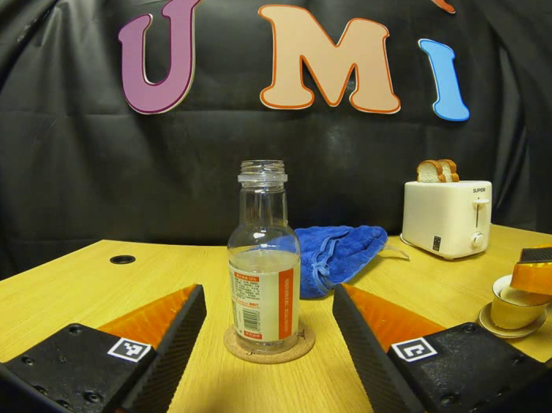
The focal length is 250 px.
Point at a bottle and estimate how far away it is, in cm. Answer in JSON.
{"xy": [261, 240], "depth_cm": 17.7}
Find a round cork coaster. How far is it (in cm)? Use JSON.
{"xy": [304, 343], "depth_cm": 19.6}
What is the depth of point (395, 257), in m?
0.420
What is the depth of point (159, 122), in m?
0.484
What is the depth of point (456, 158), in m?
0.542
